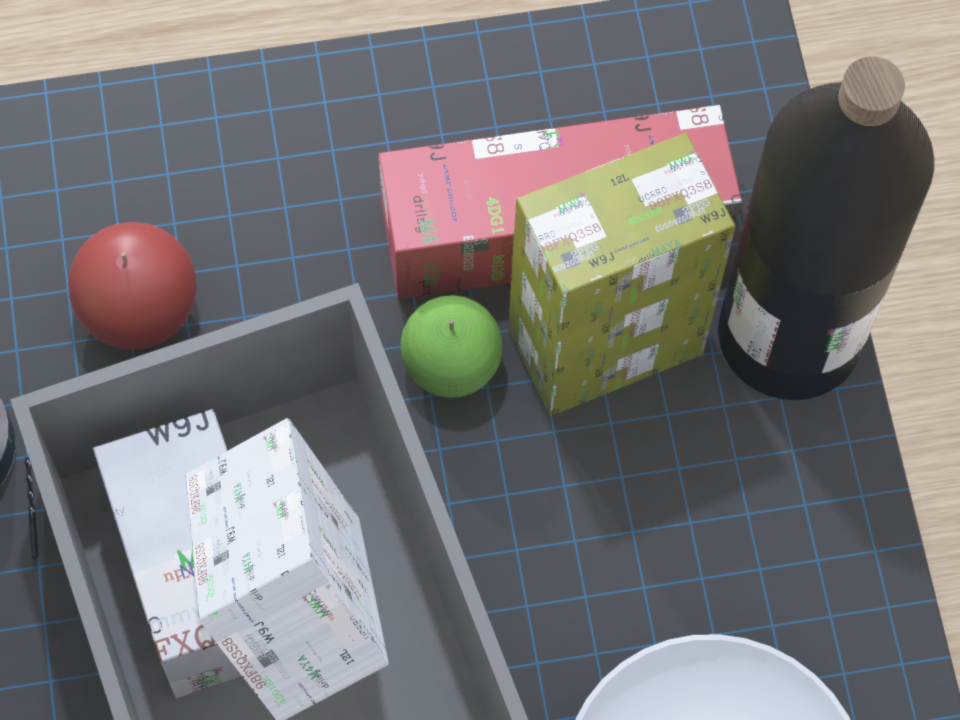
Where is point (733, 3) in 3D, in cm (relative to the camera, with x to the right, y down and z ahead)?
(16.2, -22.8, 155.0)

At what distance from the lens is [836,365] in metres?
1.407

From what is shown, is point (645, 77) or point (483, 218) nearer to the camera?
point (483, 218)

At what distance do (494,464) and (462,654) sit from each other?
0.387ft

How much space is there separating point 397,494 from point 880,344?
811mm

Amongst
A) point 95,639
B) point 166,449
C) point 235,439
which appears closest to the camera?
point 95,639

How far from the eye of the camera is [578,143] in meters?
1.432

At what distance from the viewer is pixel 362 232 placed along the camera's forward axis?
1.485 m

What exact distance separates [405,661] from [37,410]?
253 millimetres

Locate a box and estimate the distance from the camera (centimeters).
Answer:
(283,572), 116.0 centimeters

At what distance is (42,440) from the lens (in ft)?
4.422

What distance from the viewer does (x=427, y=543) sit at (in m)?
1.366

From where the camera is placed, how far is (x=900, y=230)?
1.249 meters

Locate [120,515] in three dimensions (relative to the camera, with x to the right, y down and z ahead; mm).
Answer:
(-197, 85, 1328)

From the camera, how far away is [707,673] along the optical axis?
136.3cm

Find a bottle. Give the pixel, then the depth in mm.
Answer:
[824,232], 1235 mm

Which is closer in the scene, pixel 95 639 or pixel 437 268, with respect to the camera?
pixel 95 639

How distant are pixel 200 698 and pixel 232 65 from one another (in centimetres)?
41.0

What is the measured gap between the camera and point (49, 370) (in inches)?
57.02
